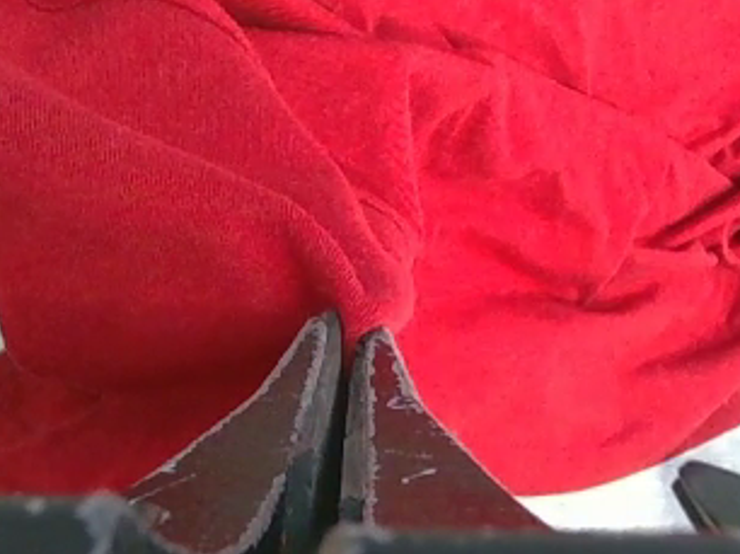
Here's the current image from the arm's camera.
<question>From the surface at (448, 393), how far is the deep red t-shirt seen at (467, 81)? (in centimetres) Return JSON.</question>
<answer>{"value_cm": 12.1}</answer>
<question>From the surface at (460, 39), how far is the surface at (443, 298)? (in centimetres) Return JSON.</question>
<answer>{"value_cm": 10.0}</answer>
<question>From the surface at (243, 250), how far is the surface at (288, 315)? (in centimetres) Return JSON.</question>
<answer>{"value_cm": 1.6}</answer>
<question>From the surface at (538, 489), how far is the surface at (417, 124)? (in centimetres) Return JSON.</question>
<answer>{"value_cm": 20.1}</answer>
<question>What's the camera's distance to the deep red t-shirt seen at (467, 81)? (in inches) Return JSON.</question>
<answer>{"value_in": 12.8}</answer>
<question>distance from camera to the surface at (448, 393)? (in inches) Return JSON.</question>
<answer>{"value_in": 14.5}</answer>
